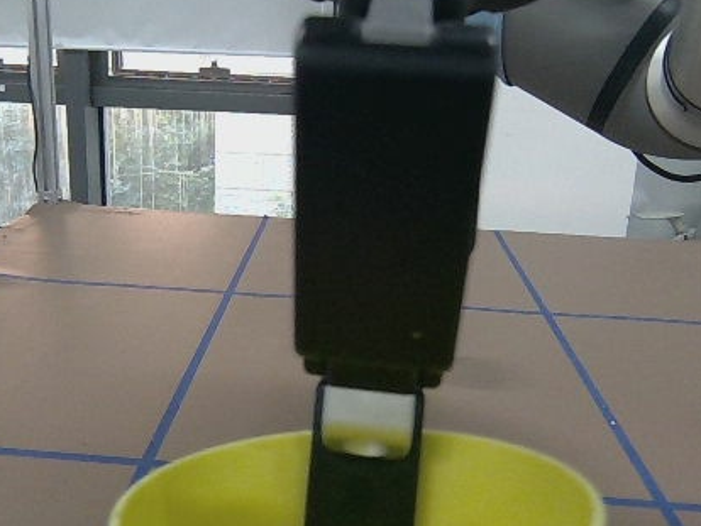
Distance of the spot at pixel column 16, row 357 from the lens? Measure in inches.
Its depth is about 30.3 in.
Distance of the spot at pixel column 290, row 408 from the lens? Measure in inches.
Its depth is about 28.2 in.
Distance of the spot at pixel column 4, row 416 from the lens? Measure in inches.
Its depth is about 26.1 in.
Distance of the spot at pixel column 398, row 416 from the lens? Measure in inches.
Its depth is about 6.1 in.
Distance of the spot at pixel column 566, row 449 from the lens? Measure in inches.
Its depth is about 27.1 in.
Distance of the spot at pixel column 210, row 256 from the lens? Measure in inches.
Its depth is about 44.4 in.
